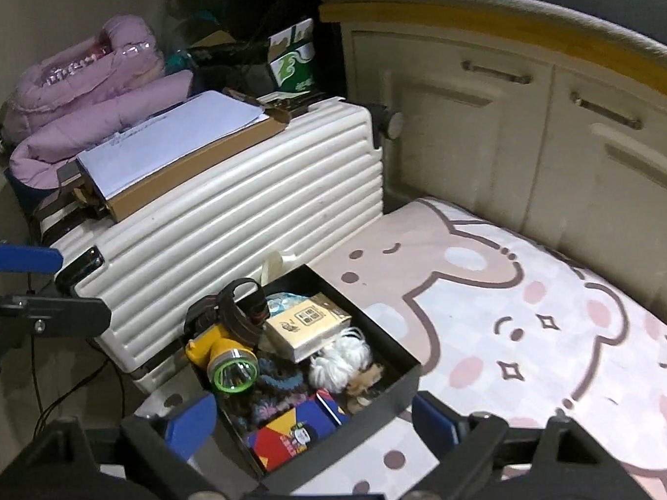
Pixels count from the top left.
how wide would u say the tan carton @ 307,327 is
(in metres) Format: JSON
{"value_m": 0.056}
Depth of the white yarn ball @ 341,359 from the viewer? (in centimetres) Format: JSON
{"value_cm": 36.8}
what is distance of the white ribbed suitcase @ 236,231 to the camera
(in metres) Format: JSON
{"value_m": 0.421}
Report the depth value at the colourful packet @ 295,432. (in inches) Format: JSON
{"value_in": 13.1}
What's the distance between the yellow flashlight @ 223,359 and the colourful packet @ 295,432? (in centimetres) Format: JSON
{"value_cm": 9.7}
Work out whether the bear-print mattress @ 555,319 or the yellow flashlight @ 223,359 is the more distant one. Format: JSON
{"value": "bear-print mattress"}
